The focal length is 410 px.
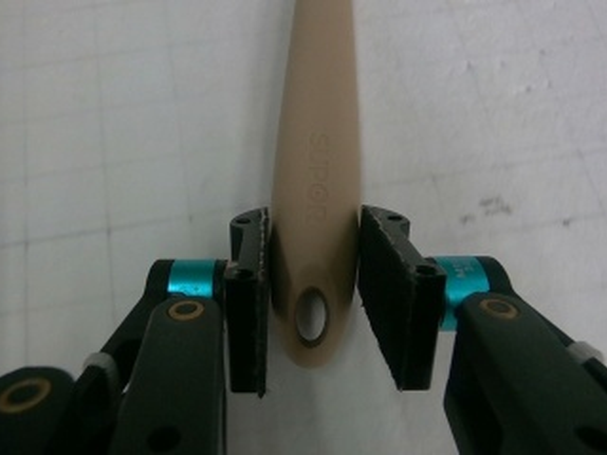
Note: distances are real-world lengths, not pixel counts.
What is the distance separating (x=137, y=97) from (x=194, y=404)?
0.107m

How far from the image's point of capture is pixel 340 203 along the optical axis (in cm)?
9.5

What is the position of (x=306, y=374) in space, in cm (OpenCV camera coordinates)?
(0.1, 3.8, 10.7)

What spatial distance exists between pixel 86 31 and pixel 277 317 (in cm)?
11.5

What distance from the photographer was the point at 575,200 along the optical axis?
4.99 inches

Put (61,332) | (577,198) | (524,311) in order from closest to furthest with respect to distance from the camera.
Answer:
(524,311) < (61,332) < (577,198)

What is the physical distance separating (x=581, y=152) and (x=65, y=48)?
166mm

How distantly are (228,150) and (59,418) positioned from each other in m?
0.091

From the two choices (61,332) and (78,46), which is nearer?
(61,332)

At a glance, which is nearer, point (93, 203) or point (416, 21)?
point (93, 203)

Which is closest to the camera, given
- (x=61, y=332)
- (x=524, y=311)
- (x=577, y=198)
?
(x=524, y=311)

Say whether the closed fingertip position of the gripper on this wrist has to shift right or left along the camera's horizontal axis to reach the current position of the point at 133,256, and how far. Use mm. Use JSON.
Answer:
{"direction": "left", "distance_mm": 48}

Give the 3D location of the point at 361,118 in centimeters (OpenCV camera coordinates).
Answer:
(1.8, -3.4, 12.9)

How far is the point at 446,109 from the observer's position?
0.132m

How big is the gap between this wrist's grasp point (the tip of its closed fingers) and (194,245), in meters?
0.031

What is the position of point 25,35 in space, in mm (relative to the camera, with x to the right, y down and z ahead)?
(-92, -64, 129)

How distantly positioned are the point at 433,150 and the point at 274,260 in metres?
0.065

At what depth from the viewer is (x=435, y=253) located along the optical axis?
0.389ft

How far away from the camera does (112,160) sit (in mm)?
119

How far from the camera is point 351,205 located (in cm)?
9.6

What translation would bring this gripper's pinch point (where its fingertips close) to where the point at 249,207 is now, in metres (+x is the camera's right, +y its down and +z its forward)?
(-0.016, -0.014, 0.006)

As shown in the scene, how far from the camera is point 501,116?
13.3cm

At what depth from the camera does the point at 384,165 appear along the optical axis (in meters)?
0.125

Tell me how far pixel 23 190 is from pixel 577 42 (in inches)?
7.16

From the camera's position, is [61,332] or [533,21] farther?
[533,21]

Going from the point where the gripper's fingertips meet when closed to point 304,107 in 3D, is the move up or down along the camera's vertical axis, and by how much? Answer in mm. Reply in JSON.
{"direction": "up", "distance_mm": 38}

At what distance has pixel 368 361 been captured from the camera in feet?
0.359
